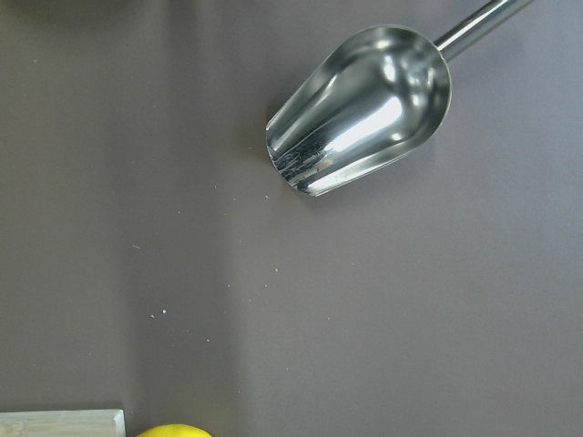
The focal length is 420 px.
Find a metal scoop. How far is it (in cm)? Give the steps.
Pixel: (361, 109)
Endpoints: (353, 35), (440, 122)
Size in pixels = √((440 - 353)² + (122 - 35)²) = 123 px
Physical size ≈ 9.2 cm
Depth = focal length · physical size / size in pixels = 420 · 9.2 / 123 = 31.4 cm
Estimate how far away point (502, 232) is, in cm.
35.7
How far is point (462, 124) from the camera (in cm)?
35.2
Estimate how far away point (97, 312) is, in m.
0.361
